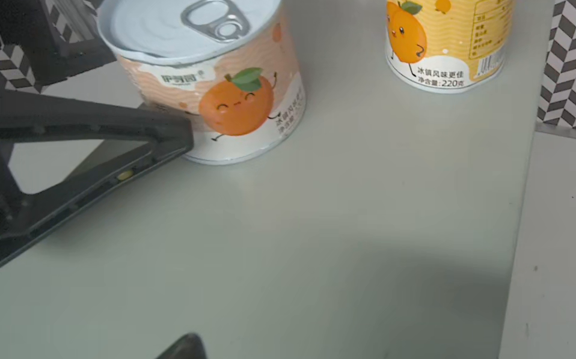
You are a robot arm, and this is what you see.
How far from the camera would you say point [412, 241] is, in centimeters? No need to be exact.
I'd say 17 cm.
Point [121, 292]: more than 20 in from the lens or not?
No
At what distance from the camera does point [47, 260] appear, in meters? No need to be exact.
About 0.20 m.
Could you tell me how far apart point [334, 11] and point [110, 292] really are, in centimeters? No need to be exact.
~19 cm
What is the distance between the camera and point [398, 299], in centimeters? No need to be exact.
16 cm.
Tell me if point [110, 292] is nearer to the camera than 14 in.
Yes
